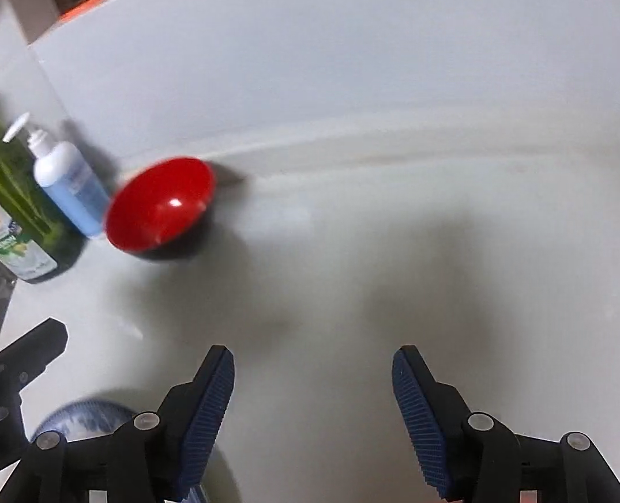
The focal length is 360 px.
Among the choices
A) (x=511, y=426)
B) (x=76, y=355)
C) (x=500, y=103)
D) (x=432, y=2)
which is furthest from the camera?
(x=500, y=103)

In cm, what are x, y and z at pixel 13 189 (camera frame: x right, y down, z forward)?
(-29.4, -6.3, 25.7)

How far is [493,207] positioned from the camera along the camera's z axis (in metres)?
0.310

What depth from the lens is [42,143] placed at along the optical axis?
10.29 inches

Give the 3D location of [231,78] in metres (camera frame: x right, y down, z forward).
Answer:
(-0.072, -0.158, 0.292)

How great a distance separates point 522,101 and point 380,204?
0.666 feet

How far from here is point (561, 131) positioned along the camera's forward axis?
0.323m

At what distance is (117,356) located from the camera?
277 mm

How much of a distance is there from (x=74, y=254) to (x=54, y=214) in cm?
5.8

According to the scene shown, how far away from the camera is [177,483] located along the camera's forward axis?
6.0 centimetres

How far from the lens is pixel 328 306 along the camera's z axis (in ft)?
0.911

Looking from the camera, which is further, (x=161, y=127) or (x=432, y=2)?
(x=161, y=127)

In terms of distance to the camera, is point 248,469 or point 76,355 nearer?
point 248,469

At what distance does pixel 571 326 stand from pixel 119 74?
45.9 centimetres

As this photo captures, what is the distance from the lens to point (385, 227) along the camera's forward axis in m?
0.315

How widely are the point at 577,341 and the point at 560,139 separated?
24.9 cm

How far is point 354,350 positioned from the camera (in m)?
0.254

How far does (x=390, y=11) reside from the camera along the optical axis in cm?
24.4

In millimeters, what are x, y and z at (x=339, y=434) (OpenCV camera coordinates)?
(20, 125, 219)

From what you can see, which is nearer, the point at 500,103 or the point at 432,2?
the point at 432,2

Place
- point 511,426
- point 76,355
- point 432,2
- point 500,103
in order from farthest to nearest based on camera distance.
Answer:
point 500,103
point 76,355
point 432,2
point 511,426

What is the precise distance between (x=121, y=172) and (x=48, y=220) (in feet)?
0.340

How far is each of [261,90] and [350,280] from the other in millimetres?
192
